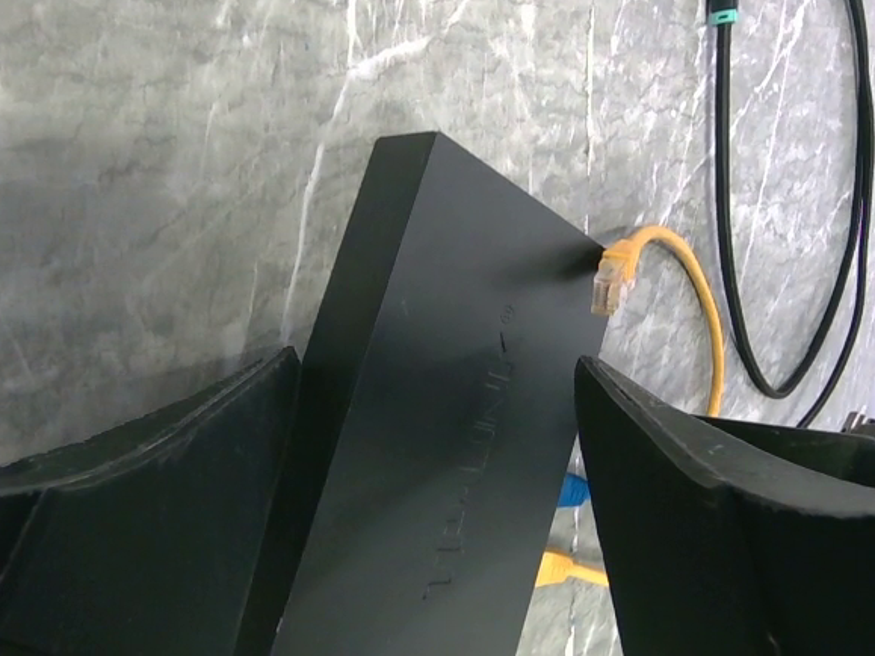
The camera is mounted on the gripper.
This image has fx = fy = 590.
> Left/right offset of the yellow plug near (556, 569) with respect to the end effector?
Relative to the jaws, the side-to-side position of the yellow plug near (556, 569) is 4.4 cm right.
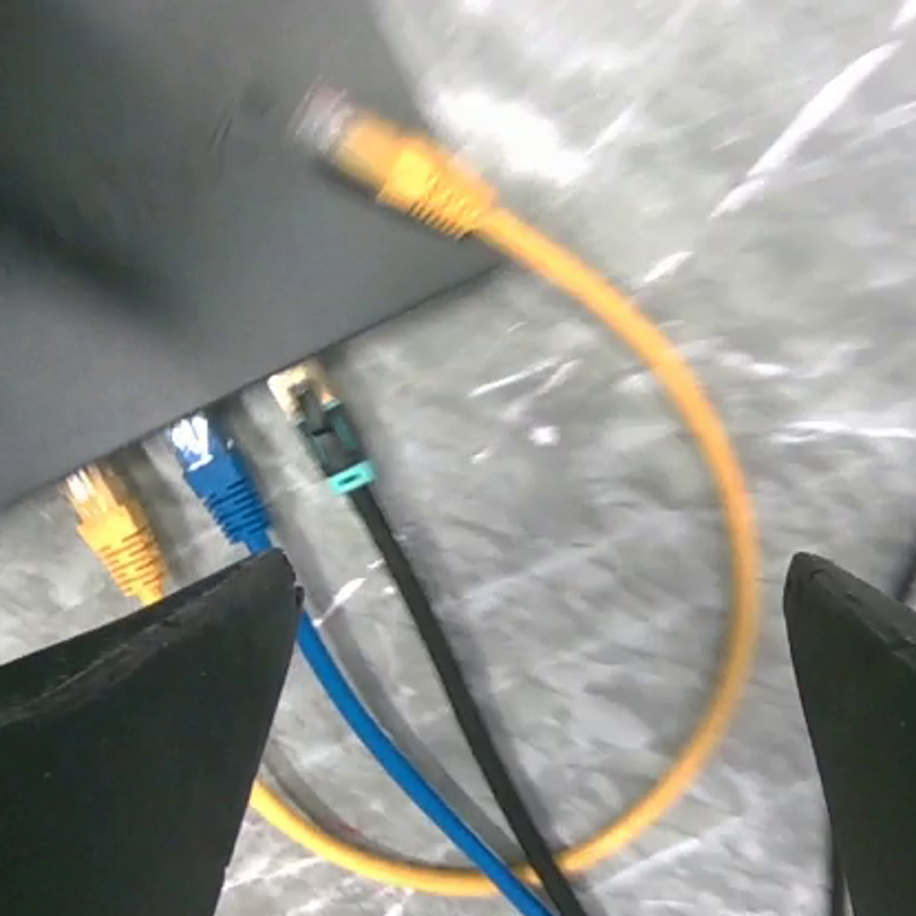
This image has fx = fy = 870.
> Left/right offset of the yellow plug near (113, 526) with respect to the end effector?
Relative to the jaws, the side-to-side position of the yellow plug near (113, 526) is 10.7 cm left.
